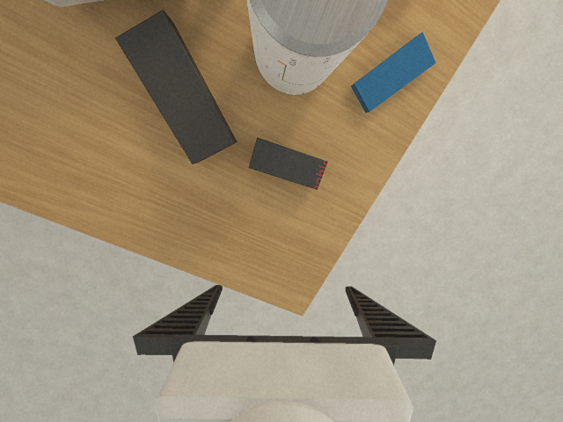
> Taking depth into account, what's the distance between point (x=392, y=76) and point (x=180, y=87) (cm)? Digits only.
19.1
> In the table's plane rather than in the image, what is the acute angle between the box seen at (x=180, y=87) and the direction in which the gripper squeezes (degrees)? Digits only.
63
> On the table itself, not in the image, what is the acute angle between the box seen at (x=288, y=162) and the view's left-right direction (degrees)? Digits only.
18
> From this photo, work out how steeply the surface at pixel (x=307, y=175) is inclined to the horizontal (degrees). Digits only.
0
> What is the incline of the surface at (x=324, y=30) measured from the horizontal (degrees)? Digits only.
0
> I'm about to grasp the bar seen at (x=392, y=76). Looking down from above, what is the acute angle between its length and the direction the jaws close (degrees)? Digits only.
36
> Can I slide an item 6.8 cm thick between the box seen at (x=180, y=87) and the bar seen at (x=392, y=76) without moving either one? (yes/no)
yes
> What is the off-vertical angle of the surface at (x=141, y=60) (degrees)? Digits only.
90
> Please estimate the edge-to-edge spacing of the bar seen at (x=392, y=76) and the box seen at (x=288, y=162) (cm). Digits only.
6.2
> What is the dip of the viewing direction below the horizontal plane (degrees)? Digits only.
73
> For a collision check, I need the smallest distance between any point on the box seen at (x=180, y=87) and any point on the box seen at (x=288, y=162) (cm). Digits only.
1.8
